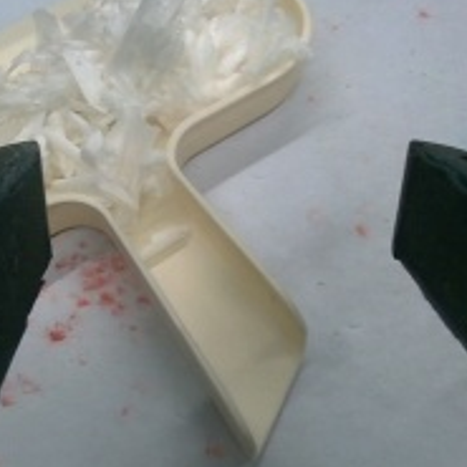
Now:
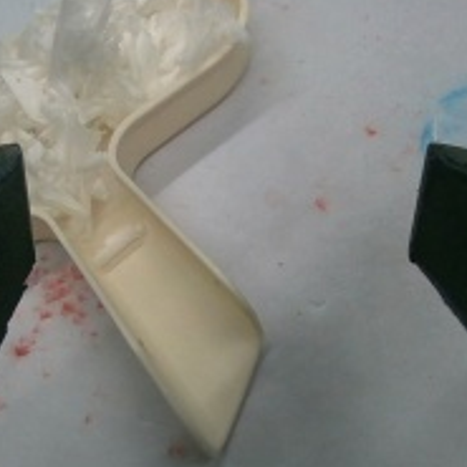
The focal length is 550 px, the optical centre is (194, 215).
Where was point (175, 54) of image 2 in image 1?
[234, 60]
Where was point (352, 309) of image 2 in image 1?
[386, 335]
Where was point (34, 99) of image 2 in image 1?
[93, 85]
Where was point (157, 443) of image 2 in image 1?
[195, 441]
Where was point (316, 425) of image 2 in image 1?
[347, 440]
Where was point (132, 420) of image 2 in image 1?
[170, 416]
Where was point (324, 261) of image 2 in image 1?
[362, 285]
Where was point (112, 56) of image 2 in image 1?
[177, 55]
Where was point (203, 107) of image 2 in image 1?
[253, 116]
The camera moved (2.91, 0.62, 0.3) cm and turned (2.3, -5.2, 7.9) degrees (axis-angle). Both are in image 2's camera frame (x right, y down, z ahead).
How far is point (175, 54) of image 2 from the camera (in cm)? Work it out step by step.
Match in image 1: (234, 60)
Lens distortion: small
Corrected for the turn = (234, 60) rotated by (-2.3, 5.2, -7.9) degrees = (264, 75)
Disparity in x = 264 - 175 = 89 px
Pixels from centre = 264 - 194 = 70 px
Depth = (focal length * move right - pixels from centre * move ahead) / disparity = (550 * 2.91 - 70 * 0.3) / 89 = (1600.5 - 21) / 89 = 1579.5 / 89 = 17.7 cm
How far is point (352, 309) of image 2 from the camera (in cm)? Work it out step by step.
Match in image 1: (386, 335)
Lens distortion: small
Corrected for the turn = (386, 335) rotated by (-2.3, 5.2, -7.9) degrees = (463, 331)
Disparity in x = 463 - 352 = 111 px
Pixels from centre = 463 - 194 = 269 px
Depth = (focal length * move right - pixels from centre * move ahead) / disparity = (550 * 2.91 - 269 * 0.3) / 111 = (1600.5 - 80.7) / 111 = 1519.8 / 111 = 13.7 cm
